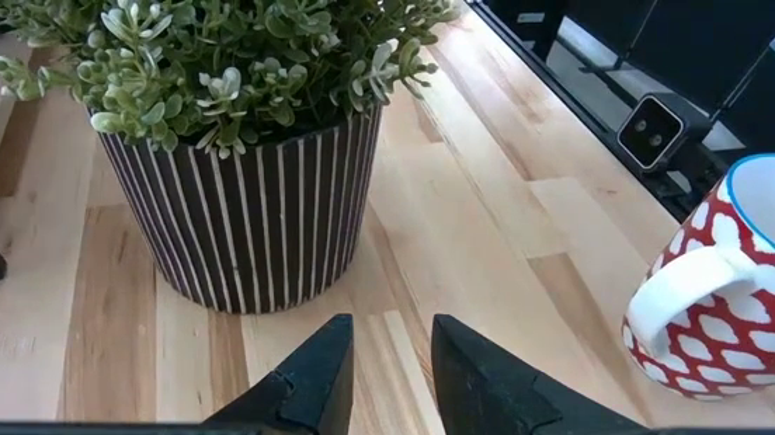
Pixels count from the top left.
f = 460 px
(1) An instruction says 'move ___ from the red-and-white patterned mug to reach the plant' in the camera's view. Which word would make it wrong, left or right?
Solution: right
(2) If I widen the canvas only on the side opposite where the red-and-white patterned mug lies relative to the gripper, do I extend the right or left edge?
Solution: left
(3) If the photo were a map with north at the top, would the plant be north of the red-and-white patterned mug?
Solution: yes
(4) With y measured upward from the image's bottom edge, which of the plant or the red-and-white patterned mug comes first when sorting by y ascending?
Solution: the red-and-white patterned mug
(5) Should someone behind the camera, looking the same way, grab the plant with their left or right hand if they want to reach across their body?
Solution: right
